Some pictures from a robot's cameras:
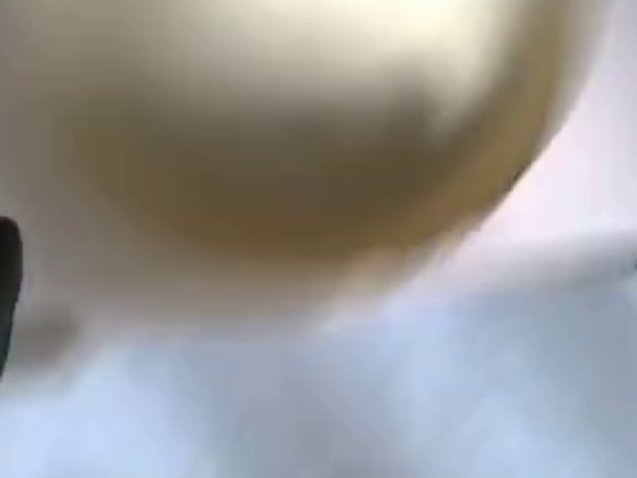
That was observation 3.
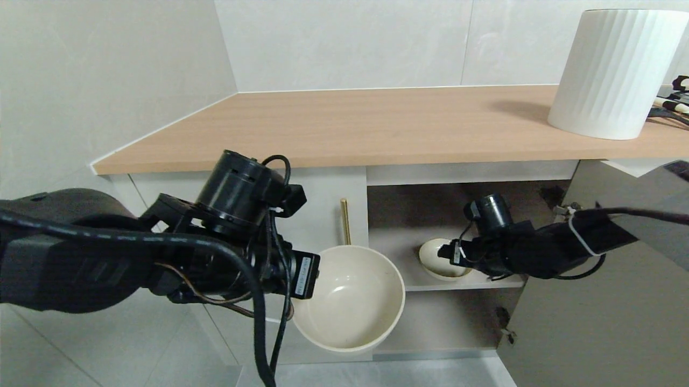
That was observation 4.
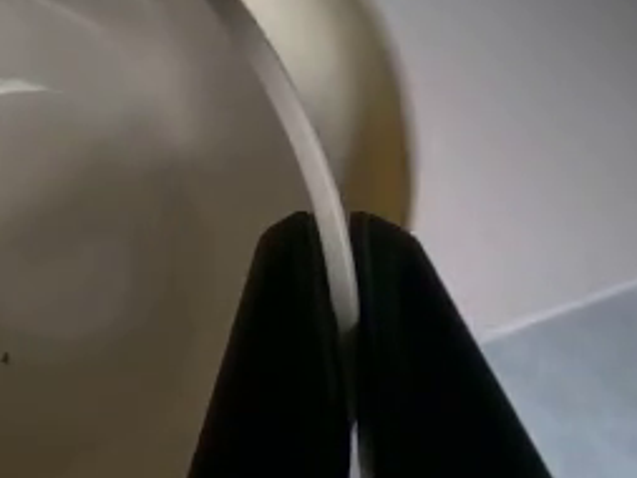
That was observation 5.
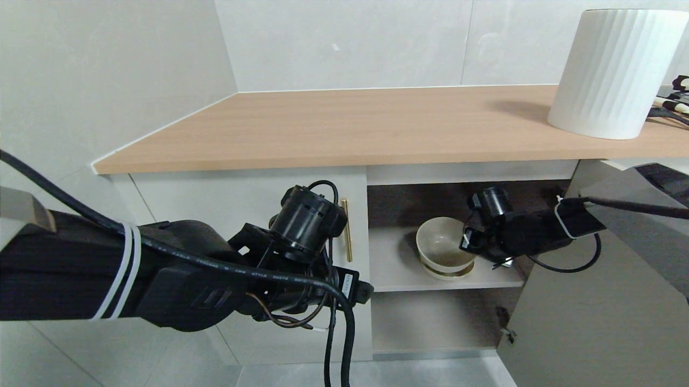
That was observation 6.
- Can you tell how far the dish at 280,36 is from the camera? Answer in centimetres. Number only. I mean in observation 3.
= 22.0
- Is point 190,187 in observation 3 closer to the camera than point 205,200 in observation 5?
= no
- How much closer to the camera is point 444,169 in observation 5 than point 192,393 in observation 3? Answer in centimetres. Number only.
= 44.1
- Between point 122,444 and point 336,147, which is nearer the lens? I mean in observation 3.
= point 336,147
